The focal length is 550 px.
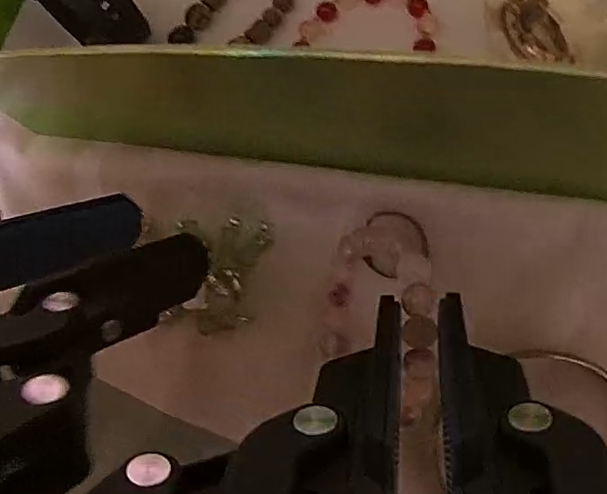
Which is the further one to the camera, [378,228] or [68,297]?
[378,228]

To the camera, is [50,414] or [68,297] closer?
[50,414]

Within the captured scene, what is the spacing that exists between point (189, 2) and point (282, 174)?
0.101m

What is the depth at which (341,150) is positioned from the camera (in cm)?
15.6

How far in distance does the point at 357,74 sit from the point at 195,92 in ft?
0.168

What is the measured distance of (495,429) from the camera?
0.079 metres

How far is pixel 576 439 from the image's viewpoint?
70mm

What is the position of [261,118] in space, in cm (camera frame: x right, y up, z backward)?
(-1.2, 3.4, -14.7)

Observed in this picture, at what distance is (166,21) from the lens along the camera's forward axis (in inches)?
8.81

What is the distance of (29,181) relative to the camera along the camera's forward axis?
0.228 meters

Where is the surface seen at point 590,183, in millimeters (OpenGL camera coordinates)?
(77, 16, -134)

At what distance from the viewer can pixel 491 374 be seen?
3.62 inches

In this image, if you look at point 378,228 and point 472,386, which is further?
point 378,228

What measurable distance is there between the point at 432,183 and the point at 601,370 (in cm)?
7.6

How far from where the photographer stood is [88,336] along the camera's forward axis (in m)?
0.107

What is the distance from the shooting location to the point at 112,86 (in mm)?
150

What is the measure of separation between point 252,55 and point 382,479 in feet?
0.282
